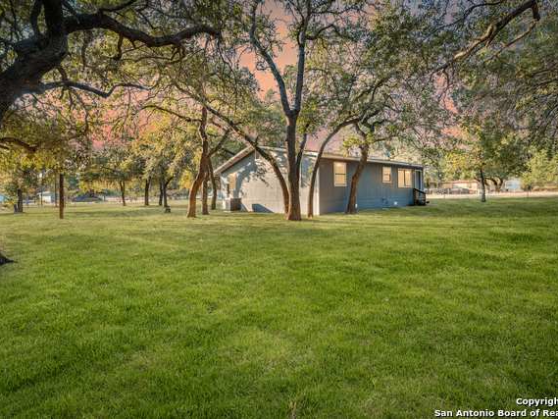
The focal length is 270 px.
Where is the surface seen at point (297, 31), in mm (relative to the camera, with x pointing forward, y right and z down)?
(11629, 814, -7749)

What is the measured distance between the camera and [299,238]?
7.85m

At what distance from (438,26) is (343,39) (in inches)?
237

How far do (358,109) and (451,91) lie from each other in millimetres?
4806

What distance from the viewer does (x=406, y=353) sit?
235 centimetres

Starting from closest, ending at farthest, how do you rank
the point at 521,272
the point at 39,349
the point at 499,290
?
the point at 39,349 → the point at 499,290 → the point at 521,272

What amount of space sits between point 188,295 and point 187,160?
2411cm

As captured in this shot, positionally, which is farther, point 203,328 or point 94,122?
point 94,122

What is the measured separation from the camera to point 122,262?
18.5ft

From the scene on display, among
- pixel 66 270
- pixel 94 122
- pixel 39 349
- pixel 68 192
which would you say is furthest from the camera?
pixel 68 192

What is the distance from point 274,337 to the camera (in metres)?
2.66

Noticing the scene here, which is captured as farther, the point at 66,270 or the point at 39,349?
the point at 66,270

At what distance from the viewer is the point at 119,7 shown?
587 centimetres

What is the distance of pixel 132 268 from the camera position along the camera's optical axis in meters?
5.21

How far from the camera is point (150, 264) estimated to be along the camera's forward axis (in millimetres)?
5456

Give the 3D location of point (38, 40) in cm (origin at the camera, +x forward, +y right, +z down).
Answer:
(553, -496, -348)

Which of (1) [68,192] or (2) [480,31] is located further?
(1) [68,192]

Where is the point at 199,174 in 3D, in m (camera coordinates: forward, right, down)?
(14.82, -4.41, -1.96)

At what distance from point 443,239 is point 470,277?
10.2ft

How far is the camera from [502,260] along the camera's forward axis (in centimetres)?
504

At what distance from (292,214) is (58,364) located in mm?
10753

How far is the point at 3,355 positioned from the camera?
2.45m

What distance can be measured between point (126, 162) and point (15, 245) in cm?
754
